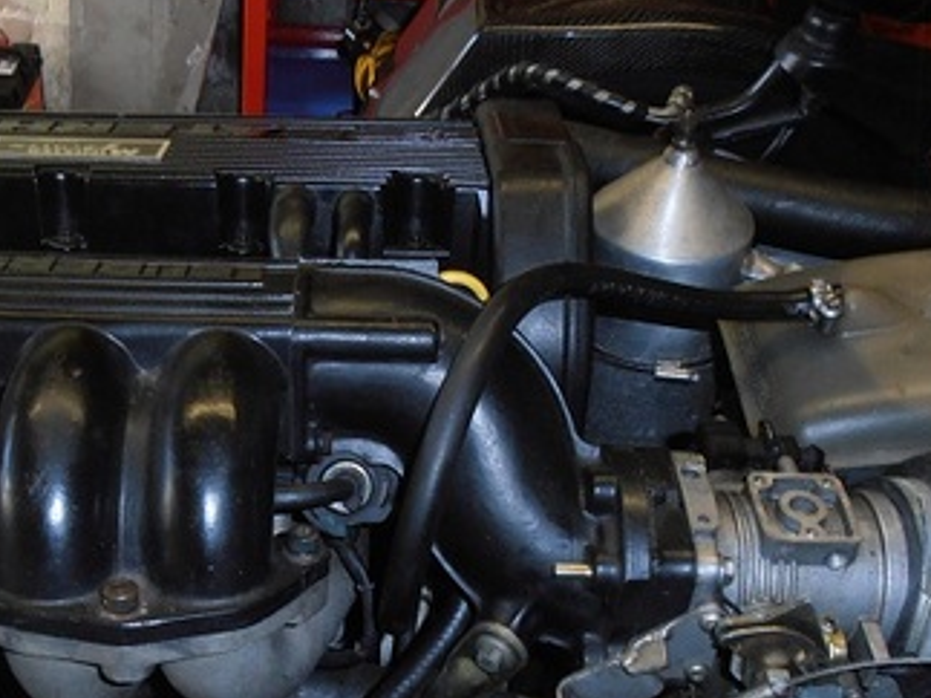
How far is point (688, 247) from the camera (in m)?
0.70
